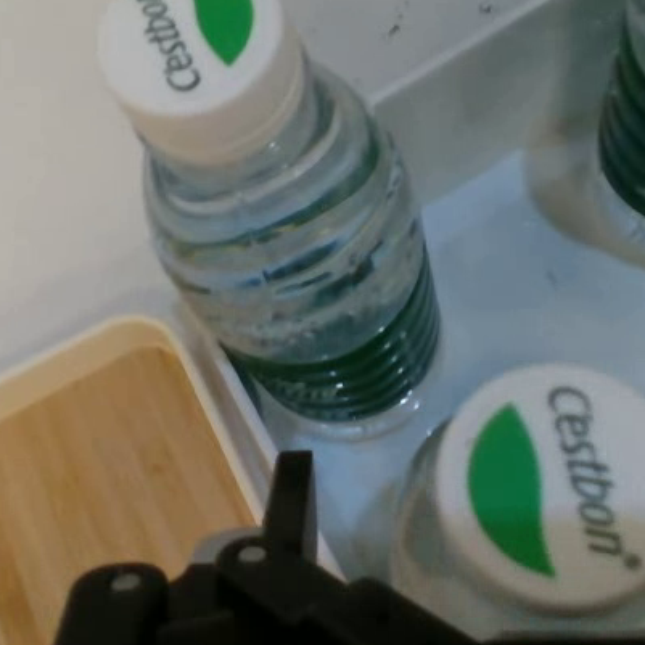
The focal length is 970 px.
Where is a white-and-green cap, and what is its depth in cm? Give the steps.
Location: (200, 50)
Edge pixels: (120, 101), (287, 21)
Size in pixels = √((287 - 120)² + (101 - 21)²) = 185 px
Physical size ≈ 2.9 cm
Depth = focal length × physical size / size in pixels = 970 × 2.9 / 185 = 15.2 cm
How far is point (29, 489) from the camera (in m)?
0.33
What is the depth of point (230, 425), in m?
0.31
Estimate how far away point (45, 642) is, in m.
0.31
